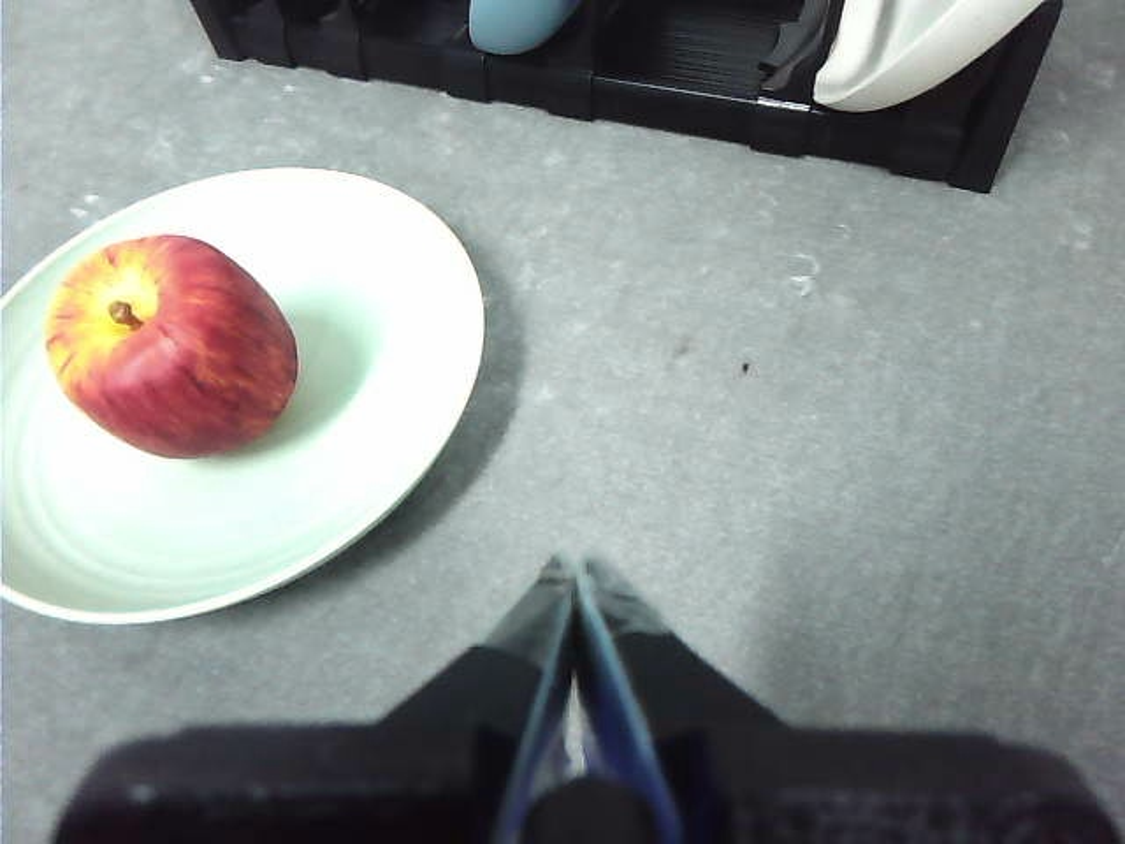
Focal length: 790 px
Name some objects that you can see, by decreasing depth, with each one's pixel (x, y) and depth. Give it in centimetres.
1. black plastic rack: [739, 71]; 37.7 cm
2. light green plate: [384, 303]; 31.9 cm
3. white plastic object: [885, 53]; 27.5 cm
4. red apple: [167, 343]; 23.8 cm

